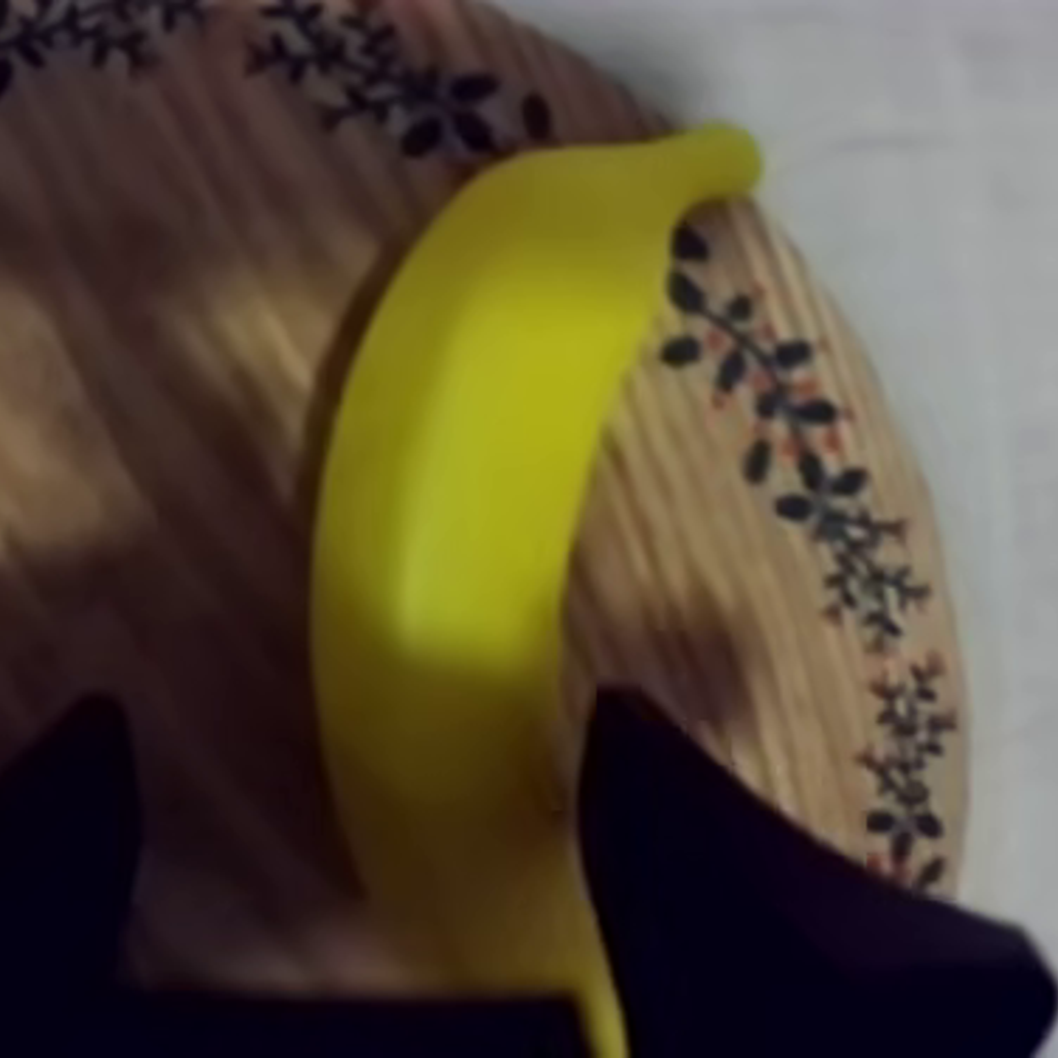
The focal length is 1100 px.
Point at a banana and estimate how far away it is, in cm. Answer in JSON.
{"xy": [471, 564], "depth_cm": 12.5}
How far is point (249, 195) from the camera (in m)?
0.15
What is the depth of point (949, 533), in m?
0.19
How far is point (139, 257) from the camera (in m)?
0.14
